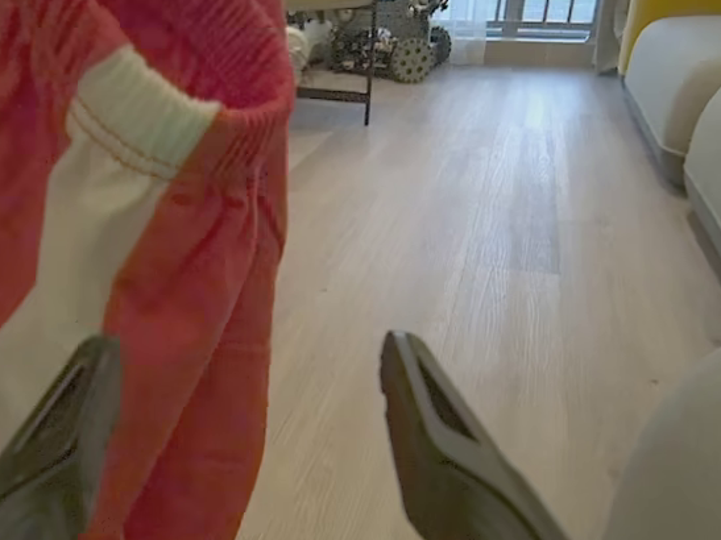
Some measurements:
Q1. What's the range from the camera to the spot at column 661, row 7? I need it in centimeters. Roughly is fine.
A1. Its depth is about 264 cm.

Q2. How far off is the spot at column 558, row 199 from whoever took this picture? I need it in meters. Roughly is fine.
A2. It's about 1.78 m away.

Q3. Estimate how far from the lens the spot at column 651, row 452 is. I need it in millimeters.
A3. Maybe 537 mm.

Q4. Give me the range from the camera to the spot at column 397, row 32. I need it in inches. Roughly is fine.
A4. That's 128 in.

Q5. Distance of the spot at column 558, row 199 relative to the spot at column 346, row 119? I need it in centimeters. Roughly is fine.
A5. It comes to 98 cm.

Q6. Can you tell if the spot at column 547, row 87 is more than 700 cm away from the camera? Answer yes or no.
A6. No

